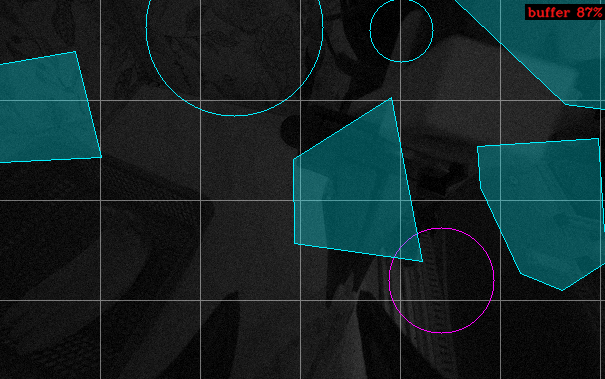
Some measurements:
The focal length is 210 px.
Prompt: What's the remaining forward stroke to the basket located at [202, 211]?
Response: ~25.0cm

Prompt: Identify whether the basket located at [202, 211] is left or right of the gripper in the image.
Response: left

